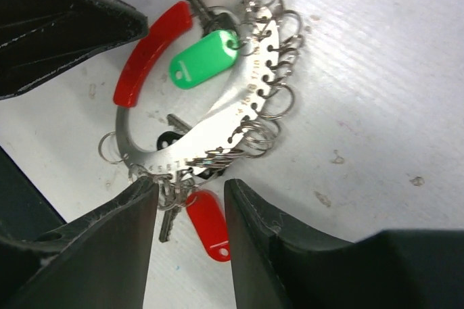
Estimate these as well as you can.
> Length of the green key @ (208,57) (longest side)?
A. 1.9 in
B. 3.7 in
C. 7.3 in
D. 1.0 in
A
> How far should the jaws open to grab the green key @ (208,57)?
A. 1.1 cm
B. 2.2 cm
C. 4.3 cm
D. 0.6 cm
B
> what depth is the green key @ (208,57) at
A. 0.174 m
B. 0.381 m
A
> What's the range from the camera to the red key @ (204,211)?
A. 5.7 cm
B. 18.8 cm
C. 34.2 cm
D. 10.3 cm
B
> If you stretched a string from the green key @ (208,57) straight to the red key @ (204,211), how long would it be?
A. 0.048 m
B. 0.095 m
B
